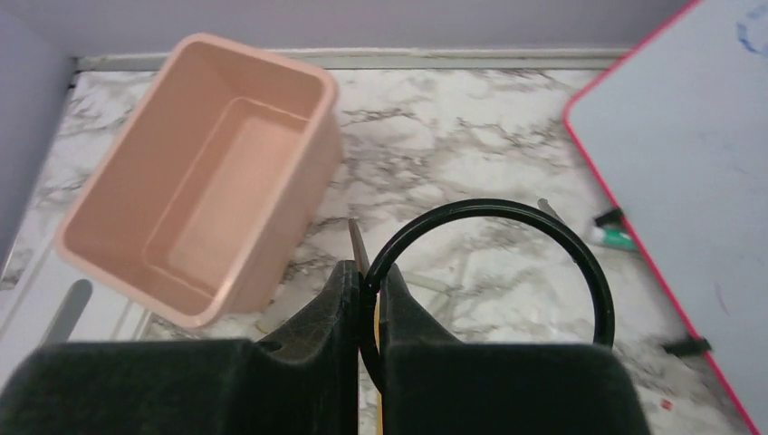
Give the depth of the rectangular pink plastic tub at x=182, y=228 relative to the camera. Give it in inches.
roughly 21.2 inches
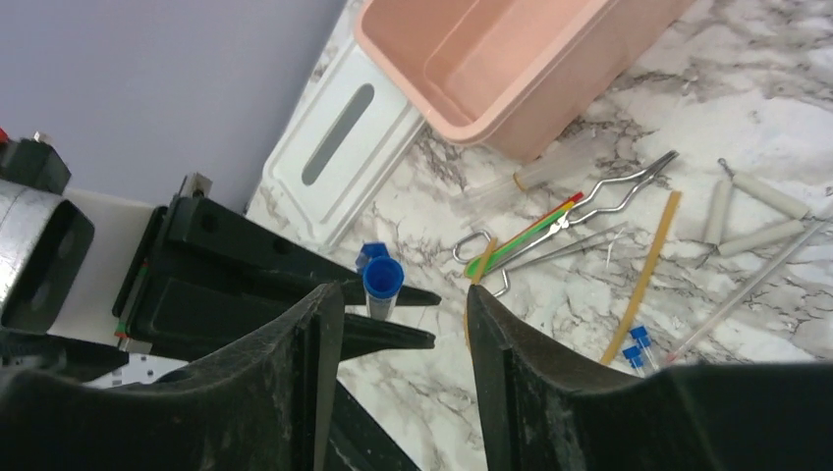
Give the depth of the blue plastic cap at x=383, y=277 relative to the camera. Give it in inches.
roughly 5.7 inches
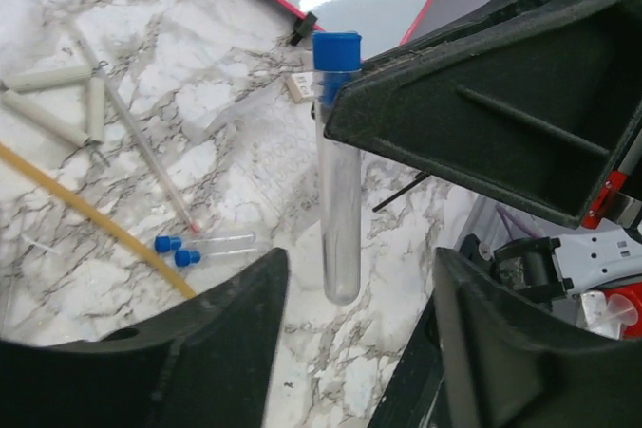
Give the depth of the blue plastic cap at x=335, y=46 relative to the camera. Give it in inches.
roughly 4.1 inches
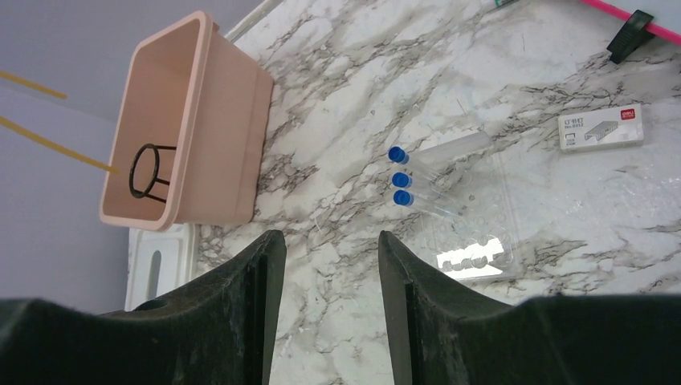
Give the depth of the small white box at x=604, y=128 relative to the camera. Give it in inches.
roughly 10.9 inches
